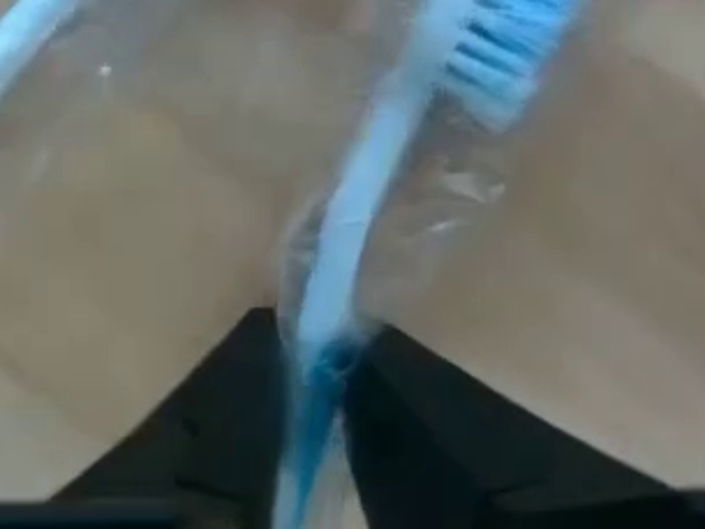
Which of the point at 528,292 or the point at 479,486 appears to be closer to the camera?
the point at 479,486

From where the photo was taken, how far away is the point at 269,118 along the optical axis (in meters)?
0.089

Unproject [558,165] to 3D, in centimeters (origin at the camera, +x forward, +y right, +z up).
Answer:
(9.1, 2.4, 1.2)

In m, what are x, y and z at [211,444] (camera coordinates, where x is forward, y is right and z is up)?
(0.066, -0.012, -0.016)

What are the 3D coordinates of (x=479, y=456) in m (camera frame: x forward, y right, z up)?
(0.068, 0.011, -0.016)

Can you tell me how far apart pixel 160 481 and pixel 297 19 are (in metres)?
0.054

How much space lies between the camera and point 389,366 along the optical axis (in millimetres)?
87

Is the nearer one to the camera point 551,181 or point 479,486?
point 479,486

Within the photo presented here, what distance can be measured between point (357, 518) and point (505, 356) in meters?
0.031

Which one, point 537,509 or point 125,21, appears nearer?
point 537,509

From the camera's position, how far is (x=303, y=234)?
0.094 m

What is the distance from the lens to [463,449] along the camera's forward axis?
69mm

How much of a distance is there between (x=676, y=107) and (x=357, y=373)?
47 millimetres

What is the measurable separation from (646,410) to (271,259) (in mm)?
52

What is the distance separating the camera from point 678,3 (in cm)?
8.7

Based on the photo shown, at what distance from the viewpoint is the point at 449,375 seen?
8.5cm

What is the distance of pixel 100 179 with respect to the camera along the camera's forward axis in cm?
8.9

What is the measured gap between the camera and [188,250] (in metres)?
0.092

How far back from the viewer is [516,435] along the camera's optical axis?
2.82 inches

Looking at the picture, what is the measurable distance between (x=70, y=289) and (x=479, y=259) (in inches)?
2.02
